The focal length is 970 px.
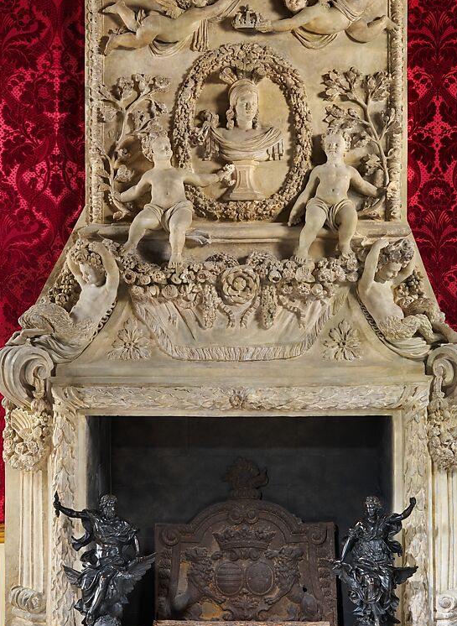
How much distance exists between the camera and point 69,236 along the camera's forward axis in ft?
16.2

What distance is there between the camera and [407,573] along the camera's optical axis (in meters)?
4.29

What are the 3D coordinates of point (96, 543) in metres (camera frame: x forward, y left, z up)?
(4.32, 0.59, -1.02)

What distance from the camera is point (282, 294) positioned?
4.55 metres

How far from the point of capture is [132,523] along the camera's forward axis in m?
5.01

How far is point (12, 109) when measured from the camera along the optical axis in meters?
4.97

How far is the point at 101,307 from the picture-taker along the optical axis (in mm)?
4569

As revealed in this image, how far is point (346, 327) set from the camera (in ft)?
15.1

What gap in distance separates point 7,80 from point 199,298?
5.09ft

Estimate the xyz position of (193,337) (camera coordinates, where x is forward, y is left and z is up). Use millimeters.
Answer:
(4600, 166, -117)

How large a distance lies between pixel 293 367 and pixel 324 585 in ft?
3.76

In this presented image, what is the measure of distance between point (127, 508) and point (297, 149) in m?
2.01

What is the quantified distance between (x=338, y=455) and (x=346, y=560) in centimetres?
73

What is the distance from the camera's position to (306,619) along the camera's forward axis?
4.78 m

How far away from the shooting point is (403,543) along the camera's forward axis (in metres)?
4.54

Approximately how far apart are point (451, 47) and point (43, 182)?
86.8 inches

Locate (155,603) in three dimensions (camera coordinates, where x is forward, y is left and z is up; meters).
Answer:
(4.85, 0.36, -1.44)

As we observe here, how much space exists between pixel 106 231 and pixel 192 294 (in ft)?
1.79
